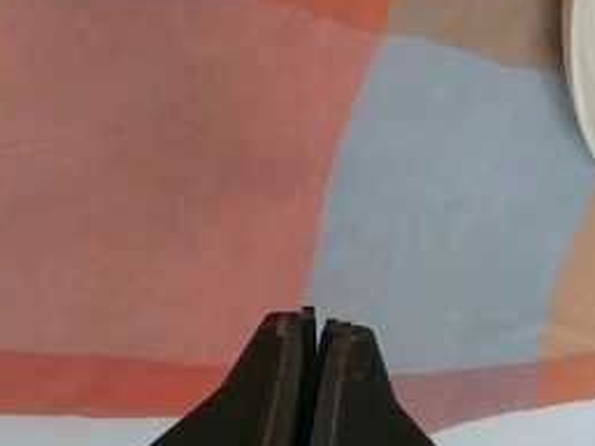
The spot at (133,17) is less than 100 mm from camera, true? no
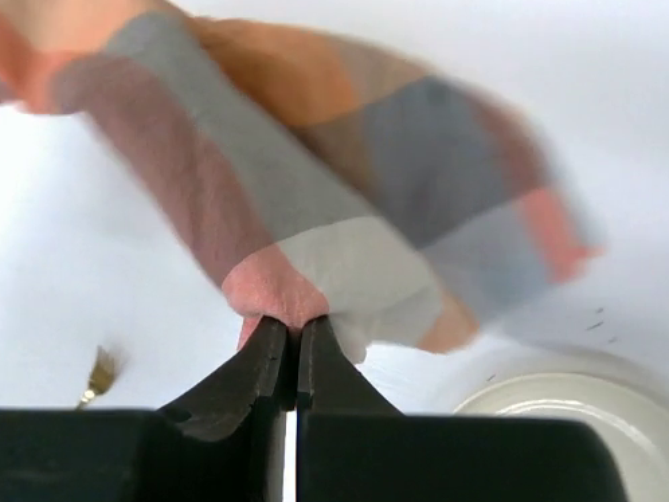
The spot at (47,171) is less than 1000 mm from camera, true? yes
